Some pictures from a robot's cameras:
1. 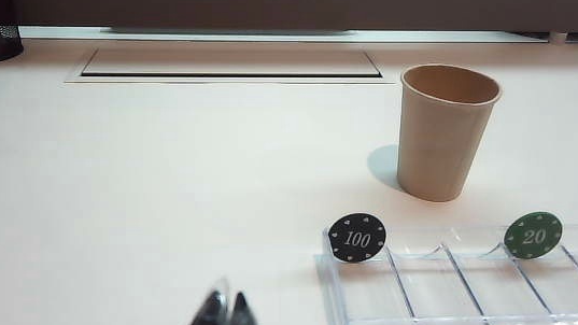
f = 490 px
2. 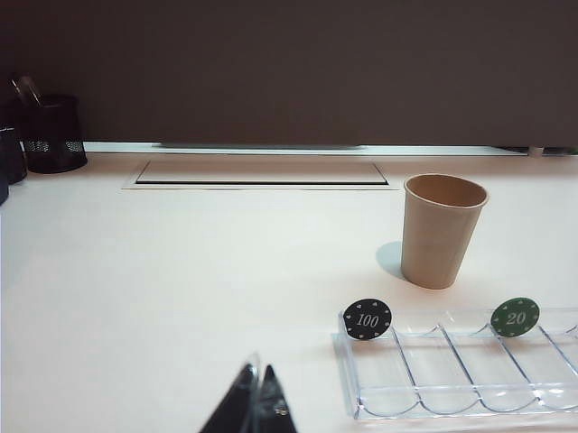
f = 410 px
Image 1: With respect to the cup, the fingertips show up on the left side of the frame.
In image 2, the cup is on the right.
